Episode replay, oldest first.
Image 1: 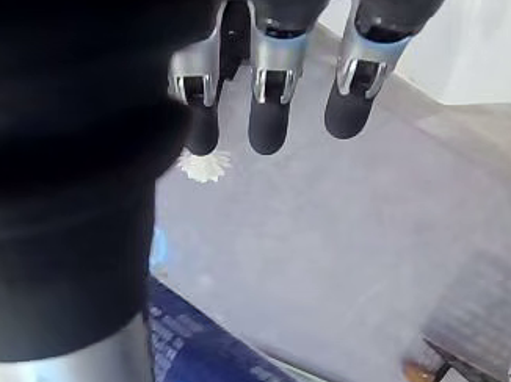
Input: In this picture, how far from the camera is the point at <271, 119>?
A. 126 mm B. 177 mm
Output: B
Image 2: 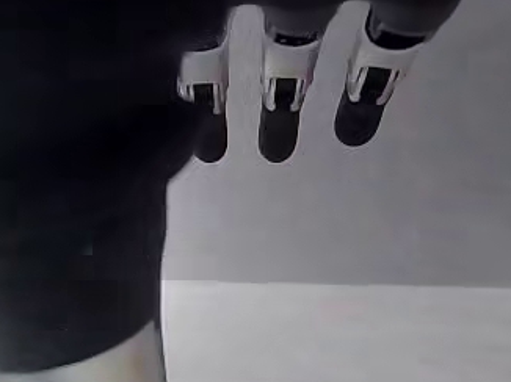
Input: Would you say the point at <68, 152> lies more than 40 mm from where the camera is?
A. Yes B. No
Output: A
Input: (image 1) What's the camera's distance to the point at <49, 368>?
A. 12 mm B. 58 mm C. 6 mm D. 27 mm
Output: B
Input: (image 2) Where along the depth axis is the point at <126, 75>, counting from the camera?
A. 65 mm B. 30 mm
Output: A
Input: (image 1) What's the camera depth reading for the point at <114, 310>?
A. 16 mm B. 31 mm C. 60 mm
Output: C
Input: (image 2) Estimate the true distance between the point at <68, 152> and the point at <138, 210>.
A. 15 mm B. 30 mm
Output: A
